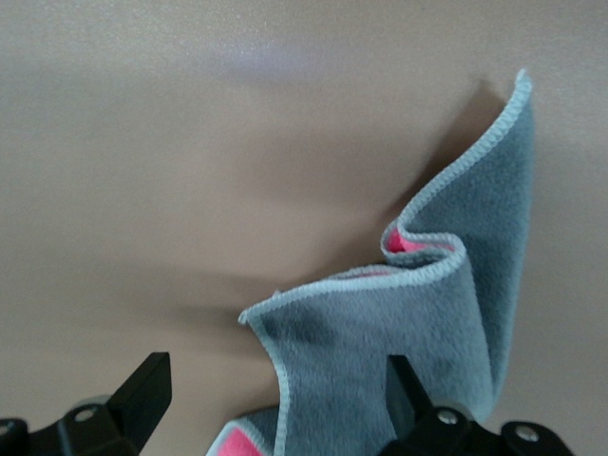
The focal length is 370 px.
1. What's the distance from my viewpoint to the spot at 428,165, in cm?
Approximately 16.1 cm.
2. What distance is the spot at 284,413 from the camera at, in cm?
It's roughly 18.5 cm from the lens.
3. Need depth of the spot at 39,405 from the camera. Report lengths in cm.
Roughly 20.9 cm from the viewpoint.
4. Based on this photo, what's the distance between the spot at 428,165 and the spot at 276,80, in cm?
The distance is about 7.4 cm.
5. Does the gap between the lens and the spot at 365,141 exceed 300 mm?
no
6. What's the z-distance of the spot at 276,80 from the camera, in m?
Approximately 0.150 m.
